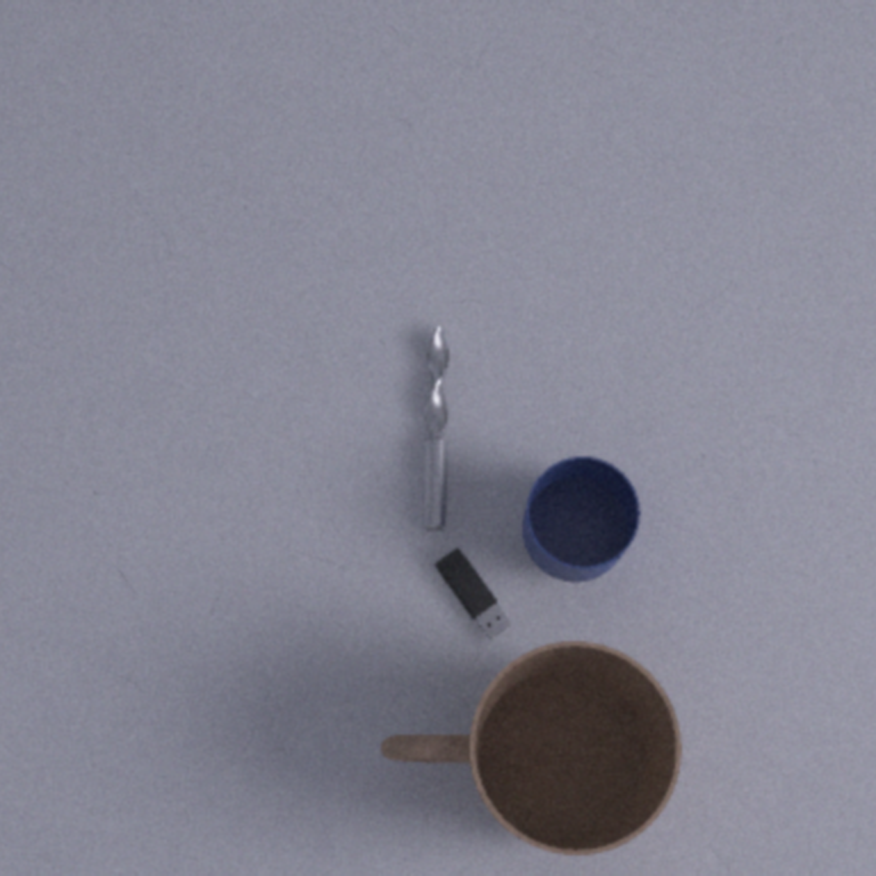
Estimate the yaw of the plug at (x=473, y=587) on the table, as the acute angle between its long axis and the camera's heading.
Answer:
37°
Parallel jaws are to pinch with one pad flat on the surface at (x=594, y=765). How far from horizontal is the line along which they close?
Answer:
90°
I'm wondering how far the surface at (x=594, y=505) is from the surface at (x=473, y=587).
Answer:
6.8 centimeters
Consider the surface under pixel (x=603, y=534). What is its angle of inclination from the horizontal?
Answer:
0°
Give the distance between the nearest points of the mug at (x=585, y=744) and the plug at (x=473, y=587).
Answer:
2.1 centimeters
